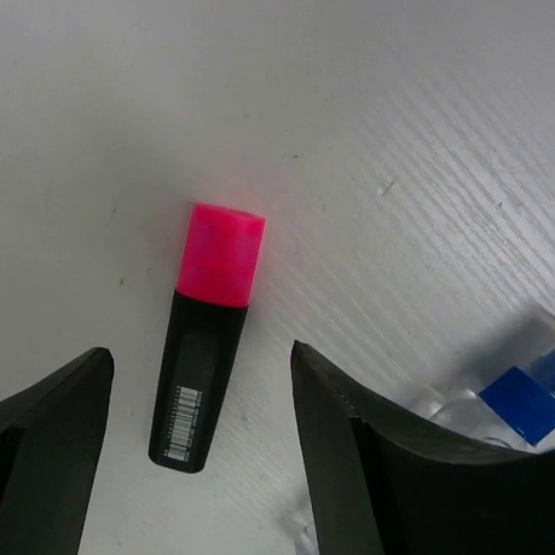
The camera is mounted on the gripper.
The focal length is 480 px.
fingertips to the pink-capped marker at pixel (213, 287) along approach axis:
28 mm
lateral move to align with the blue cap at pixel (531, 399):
108 mm right
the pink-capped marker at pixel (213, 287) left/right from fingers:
4 mm right
